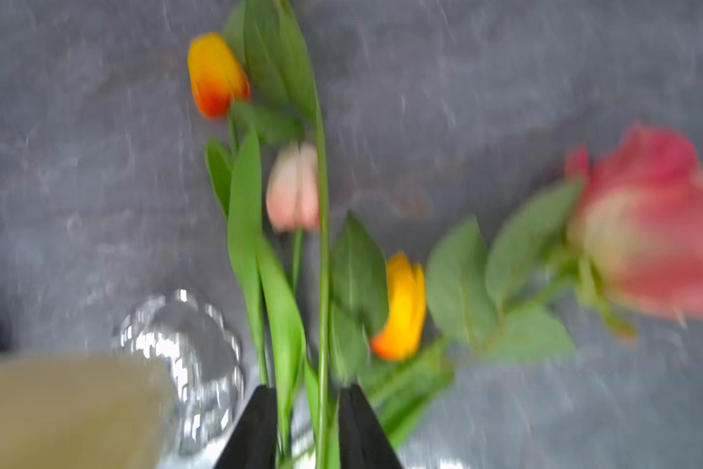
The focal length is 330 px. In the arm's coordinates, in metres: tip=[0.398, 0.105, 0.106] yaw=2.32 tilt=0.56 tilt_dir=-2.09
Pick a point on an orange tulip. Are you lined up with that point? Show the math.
Orange tulip: pixel (396, 343)
Where the gripper would land: (331, 340)
Error right in the picture: about 0.031 m
Error up in the picture: about 0.001 m
Picture right, in the arm's axes = (cos(yaw), sin(yaw)) = (cos(2.32), sin(2.32)) = (-0.681, 0.732)
Picture up, in the arm's axes = (-sin(yaw), cos(yaw)) = (-0.732, -0.681)
Move = error right * picture right + error up * picture up = 0.031 * (-0.681, 0.732) + 0.001 * (-0.732, -0.681) = (-0.022, 0.022) m
Goal = tip + move = (0.398, 0.105) + (-0.022, 0.022) = (0.376, 0.127) m
Distance to move = sqrt((-0.022)^2 + 0.022^2) = 0.031 m
Lined up (within 0.02 m)? 0.031 >= 0.02, so no
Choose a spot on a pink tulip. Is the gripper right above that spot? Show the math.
Pink tulip: pixel (294, 175)
Where the gripper would land: (331, 340)
Error right in the picture: about -0.019 m
Error up in the picture: about 0.078 m
Picture right, in the arm's axes = (cos(yaw), sin(yaw)) = (cos(2.32), sin(2.32)) = (-0.681, 0.732)
Picture up, in the arm's axes = (-sin(yaw), cos(yaw)) = (-0.732, -0.681)
Move = error right * picture right + error up * picture up = -0.019 * (-0.681, 0.732) + 0.078 * (-0.732, -0.681) = (-0.044, -0.067) m
Goal = tip + move = (0.398, 0.105) + (-0.044, -0.067) = (0.354, 0.038) m
Distance to move = sqrt((-0.044)^2 + (-0.067)^2) = 0.080 m
Lined up (within 0.02 m)? 0.080 >= 0.02, so no
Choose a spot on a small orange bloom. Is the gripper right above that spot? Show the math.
Small orange bloom: pixel (216, 73)
Where the gripper would land: (331, 340)
Error right in the picture: about -0.063 m
Error up in the picture: about 0.132 m
Picture right, in the arm's axes = (cos(yaw), sin(yaw)) = (cos(2.32), sin(2.32)) = (-0.681, 0.732)
Picture up, in the arm's axes = (-sin(yaw), cos(yaw)) = (-0.732, -0.681)
Move = error right * picture right + error up * picture up = -0.063 * (-0.681, 0.732) + 0.132 * (-0.732, -0.681) = (-0.054, -0.136) m
Goal = tip + move = (0.398, 0.105) + (-0.054, -0.136) = (0.344, -0.031) m
Distance to move = sqrt((-0.054)^2 + (-0.136)^2) = 0.146 m
Lined up (within 0.02 m)? 0.146 >= 0.02, so no
